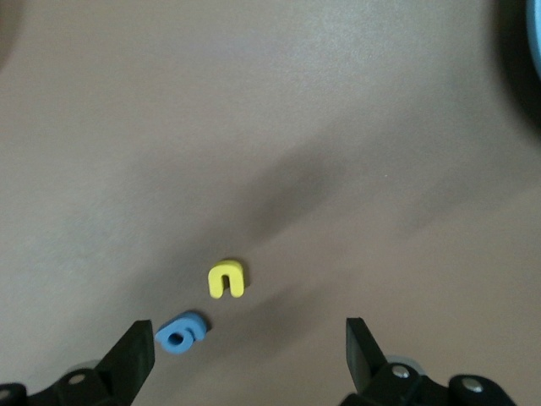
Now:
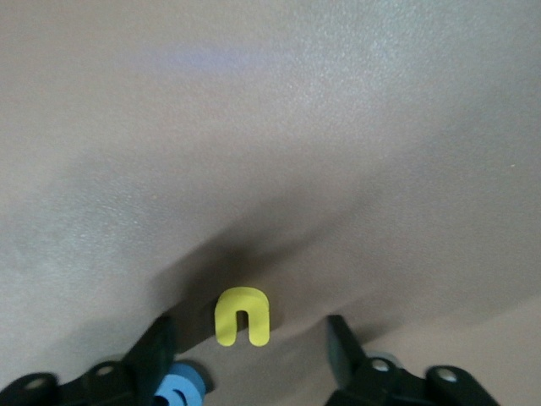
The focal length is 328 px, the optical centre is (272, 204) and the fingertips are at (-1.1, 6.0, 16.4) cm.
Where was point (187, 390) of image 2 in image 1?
[194, 328]
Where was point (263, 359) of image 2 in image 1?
[242, 306]
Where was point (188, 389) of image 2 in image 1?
[195, 327]
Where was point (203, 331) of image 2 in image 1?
[201, 289]
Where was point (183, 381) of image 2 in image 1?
[191, 322]
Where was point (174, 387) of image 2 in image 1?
[186, 326]
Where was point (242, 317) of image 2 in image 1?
[226, 280]
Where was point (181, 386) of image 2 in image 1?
[190, 326]
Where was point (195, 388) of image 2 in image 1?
[199, 325]
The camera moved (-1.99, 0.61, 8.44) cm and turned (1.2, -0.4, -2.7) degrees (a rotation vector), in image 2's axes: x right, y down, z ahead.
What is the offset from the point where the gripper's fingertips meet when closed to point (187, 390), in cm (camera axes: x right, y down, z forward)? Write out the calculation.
In image 1: (194, 328)
Lens distortion: small
Without the rotation = (194, 328) rotated by (-1.2, 0.4, 2.7) degrees = (190, 332)
Shift in y = 332 - 390 = -58 px
Pixels from centre = 332 - 204 = 128 px
Depth = (focal length * move down - pixels from centre * move ahead) / shift = (328 * 0.61 - 128 * 8.44) / (-58) = (200.08 - 1080.32) / (-58) = -880.24 / (-58) = 15.2 cm
Right of the camera = (x - centre x) * depth / focal length = (187 - 272) * 15.2 / 328 = -3.9 cm
Down from the camera = (y - centre y) * depth / focal length = (390 - 204) * 15.2 / 328 = 8.6 cm
Offset = (right, down, depth) - fingertips = (-3.9, 8.6, 15.2) - (-1.1, 6.0, 16.4) = (-2.8, 2.6, -1.2) cm
Is that point where the fingertips would close? no
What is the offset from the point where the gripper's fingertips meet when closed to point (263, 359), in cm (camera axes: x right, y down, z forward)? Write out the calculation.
In image 1: (242, 306)
Lens distortion: small
Without the rotation = (242, 306) rotated by (-1.2, 0.4, 2.7) degrees = (239, 312)
Shift in y = 312 - 359 = -47 px
Pixels from centre = 312 - 204 = 108 px
Depth = (focal length * move down - pixels from centre * move ahead) / shift = (328 * 0.61 - 108 * 8.44) / (-47) = (200.08 - 911.52) / (-47) = -711.44 / (-47) = 15.1 cm
Right of the camera = (x - centre x) * depth / focal length = (263 - 272) * 15.1 / 328 = -0.4 cm
Down from the camera = (y - centre y) * depth / focal length = (359 - 204) * 15.1 / 328 = 7.1 cm
Offset = (right, down, depth) - fingertips = (-0.4, 7.1, 15.1) - (-1.1, 6.0, 16.4) = (0.7, 1.1, -1.3) cm
Is that point where the fingertips would close? maybe
